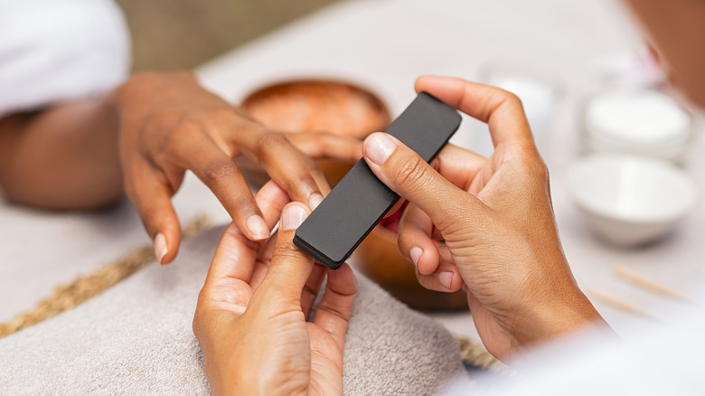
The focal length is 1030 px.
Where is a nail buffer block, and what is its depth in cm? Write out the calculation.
Location: (368, 190)
Endpoints: (312, 255), (446, 105)
Size in pixels = √((446 − 312)² + (255 − 105)²) = 201 px
Real size ≈ 9.6 cm
Distance from the camera = focal length × real size ÷ size in pixels = 1030 × 9.6 ÷ 201 = 49.2 cm
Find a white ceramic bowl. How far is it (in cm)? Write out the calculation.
Location: (632, 196)
Endpoints: (569, 186), (694, 206)
Size in pixels = √((694 − 569)² + (206 − 186)²) = 127 px
Real size ≈ 8.3 cm
Distance from the camera = focal length × real size ÷ size in pixels = 1030 × 8.3 ÷ 127 = 67.3 cm
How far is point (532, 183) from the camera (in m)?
0.504
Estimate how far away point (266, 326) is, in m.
0.450
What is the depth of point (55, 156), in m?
0.686
